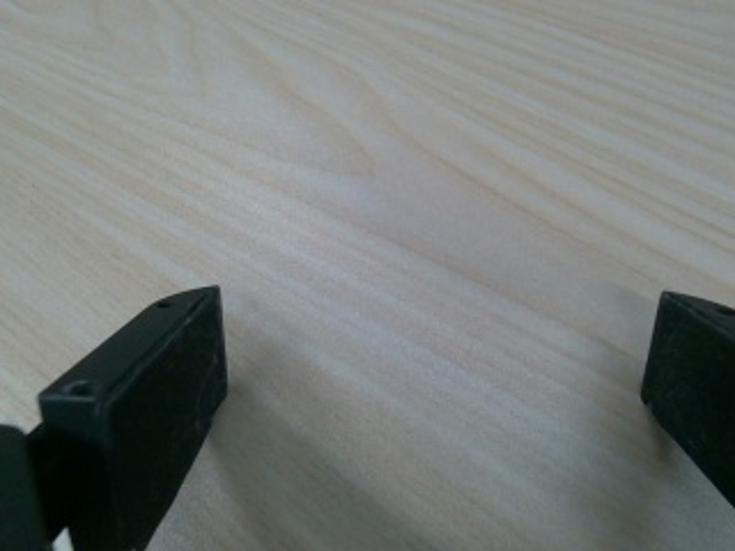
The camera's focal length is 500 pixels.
In this picture, how far from the camera is the spot at pixel <451, 290>?
a: 218 mm
b: 112 mm
b: 112 mm
In this picture, how far from the camera is the spot at pixel <375, 524>?
a: 90 mm
b: 158 mm
a: 90 mm
In this picture, how far from the camera is the spot at pixel <350, 278>?
a: 35 mm
b: 63 mm
c: 206 mm
d: 114 mm
d: 114 mm
In this picture, how far from the camera is the spot at pixel <515, 26>?
a: 291 mm
b: 154 mm
c: 1034 mm
d: 549 mm
b: 154 mm
In this picture, how far from the camera is the spot at pixel <5, 242>?
a: 574 mm
b: 121 mm
c: 264 mm
b: 121 mm
In this picture, how far from the camera is the spot at pixel <81, 115>?
a: 140 mm
b: 671 mm
c: 307 mm
a: 140 mm
Can you measure the spot at pixel <520, 79> to the spot at pixel <515, 26>?
a: 40 mm
b: 24 mm
b: 24 mm
Please tell me the depth of the spot at pixel <520, 79> as seen from the camera.
a: 256 mm
b: 143 mm
b: 143 mm
